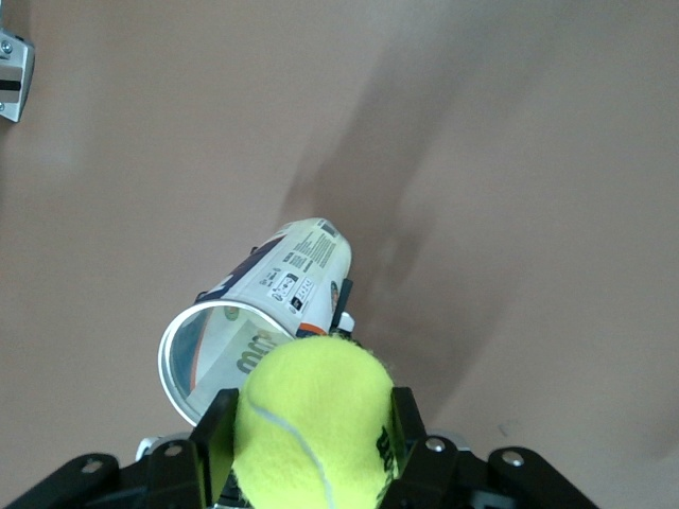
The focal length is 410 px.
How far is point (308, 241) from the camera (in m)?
0.265
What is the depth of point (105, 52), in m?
0.402
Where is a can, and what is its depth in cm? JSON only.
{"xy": [277, 299], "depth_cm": 19.0}
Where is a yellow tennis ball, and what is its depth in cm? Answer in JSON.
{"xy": [312, 428], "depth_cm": 12.8}
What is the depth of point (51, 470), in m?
0.620
